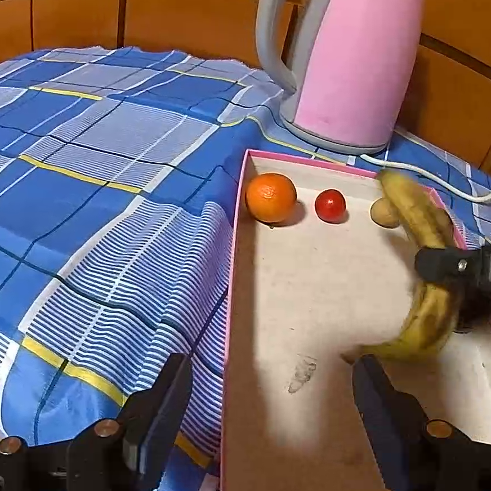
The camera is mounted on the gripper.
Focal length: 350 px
Operator: If the wrist rolled 180 degrees so the camera is upside down, would the pink kettle show up to the right or left of the small orange fruit at <268, 192>?
Robot: Left
Operator: If a robot that mixes up left and right were told to grab the one on the right in this view, which of the pink kettle or the small orange fruit at <268, 192> would it grab?
Robot: The small orange fruit
Operator: Viewing this photo on a small screen that starts at the top and scrolls down, which of the pink kettle or the small orange fruit at <268, 192> comes into view last?
Robot: The small orange fruit
